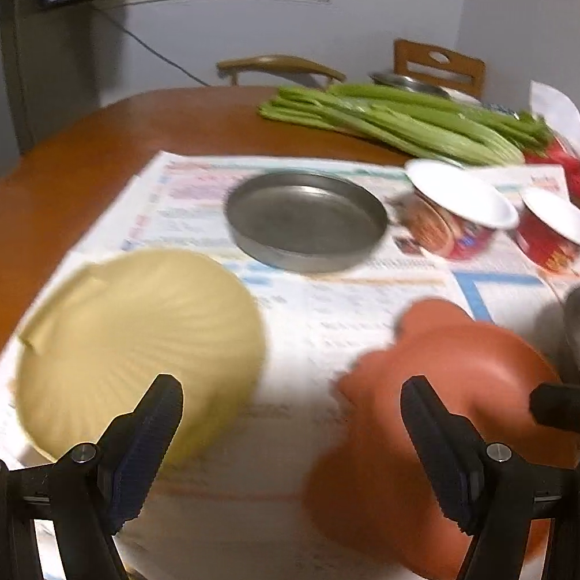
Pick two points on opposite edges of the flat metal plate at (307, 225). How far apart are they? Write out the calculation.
Physical size ≈ 13.9 cm
Edges: (224, 211), (384, 235)
Size in the image = √((384 - 224)² + (235 - 211)²) = 162 px
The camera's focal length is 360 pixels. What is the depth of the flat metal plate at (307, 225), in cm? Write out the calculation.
Depth = focal length · physical size / size in the image = 360 · 13.9 / 162 = 30.9 cm
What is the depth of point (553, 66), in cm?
74.2
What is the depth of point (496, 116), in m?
0.443
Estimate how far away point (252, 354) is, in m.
0.196
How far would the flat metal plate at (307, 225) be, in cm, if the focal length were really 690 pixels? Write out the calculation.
Depth = focal length · physical size / size in the image = 690 · 13.9 / 162 = 59.2 cm
